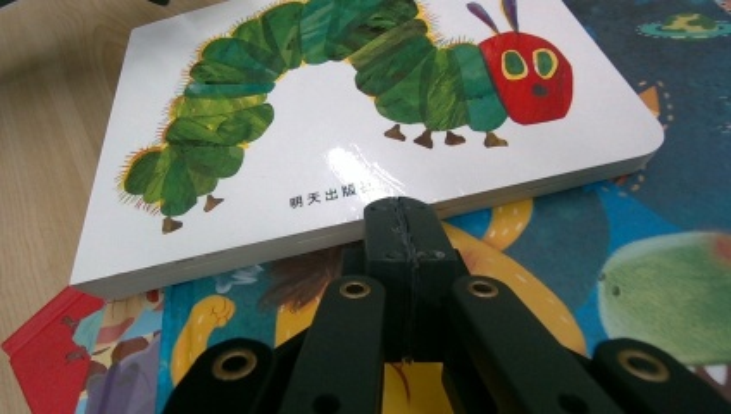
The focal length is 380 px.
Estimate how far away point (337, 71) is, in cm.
12.9
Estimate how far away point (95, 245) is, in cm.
10.3
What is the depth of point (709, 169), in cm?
10.8
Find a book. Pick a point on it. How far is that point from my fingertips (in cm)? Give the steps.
Where the fingertips would meet: at (394, 228), depth ≈ 11.2 cm
Book: at (307, 112), depth ≈ 11.8 cm
Forward = object depth − fingertip depth = 11.8 − 11.2 = 0.6 cm
Right of the fingertips ≈ -2.7 cm
Down from the fingertips ≈ -3.6 cm
Total distance = √(forward² + right² + down²) = √(0.6² + (-2.7)² + (-3.6)²) = 4.5 cm
